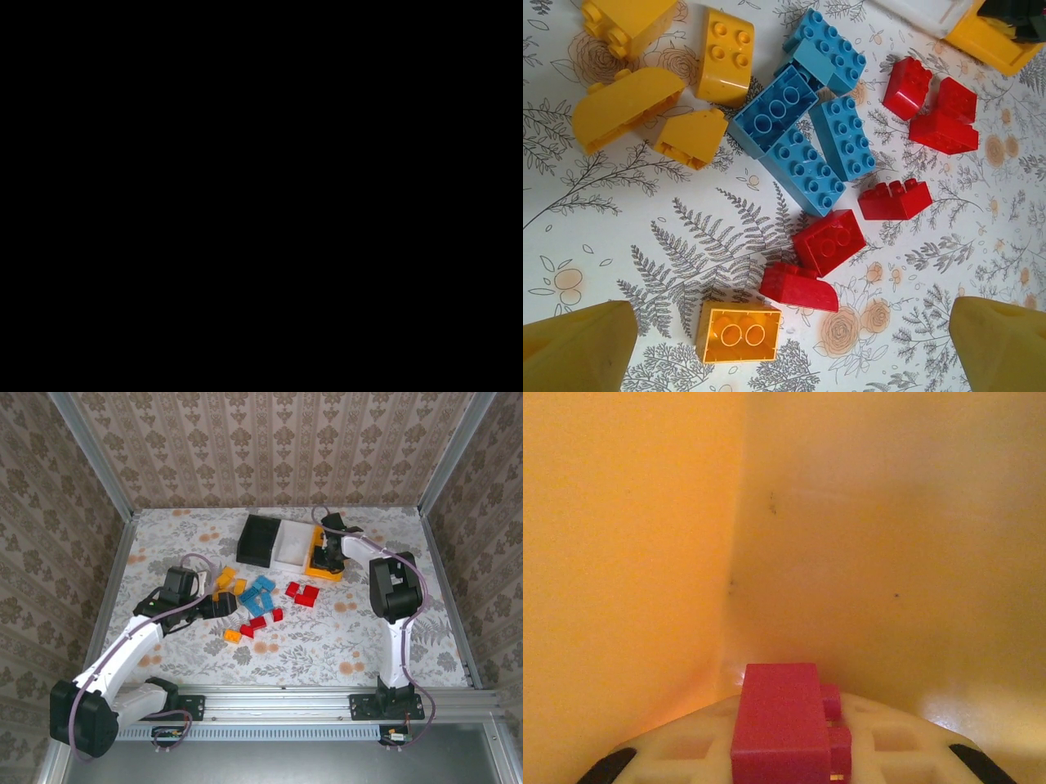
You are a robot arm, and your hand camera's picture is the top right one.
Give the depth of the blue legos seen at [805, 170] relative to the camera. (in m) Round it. 0.22 metres
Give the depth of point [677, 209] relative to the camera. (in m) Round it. 0.20 metres
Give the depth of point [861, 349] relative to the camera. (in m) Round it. 0.27 metres
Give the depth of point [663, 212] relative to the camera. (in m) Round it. 0.20 metres
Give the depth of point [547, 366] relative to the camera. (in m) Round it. 0.06 metres
